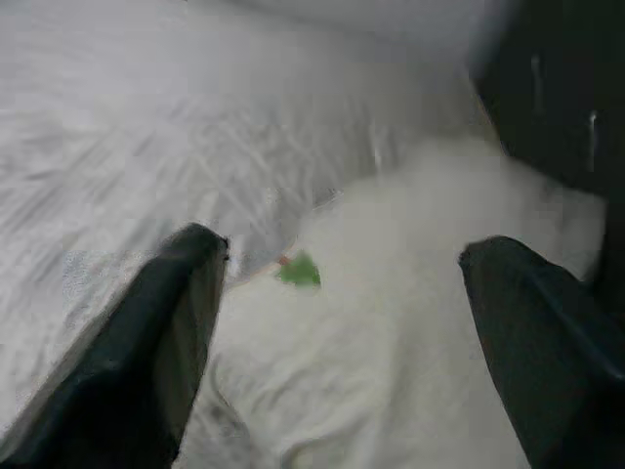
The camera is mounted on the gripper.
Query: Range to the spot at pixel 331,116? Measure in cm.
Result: Looks like 87.2 cm.
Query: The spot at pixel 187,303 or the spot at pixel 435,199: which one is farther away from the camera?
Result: The spot at pixel 435,199 is the farther one.
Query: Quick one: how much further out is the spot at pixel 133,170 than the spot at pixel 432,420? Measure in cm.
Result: By about 32.4 cm.
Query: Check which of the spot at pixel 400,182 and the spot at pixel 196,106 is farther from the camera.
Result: Farther: the spot at pixel 196,106
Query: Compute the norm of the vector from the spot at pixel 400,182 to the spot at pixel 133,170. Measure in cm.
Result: It's about 40.9 cm.
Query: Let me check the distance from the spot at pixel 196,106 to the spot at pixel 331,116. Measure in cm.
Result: About 28.3 cm apart.
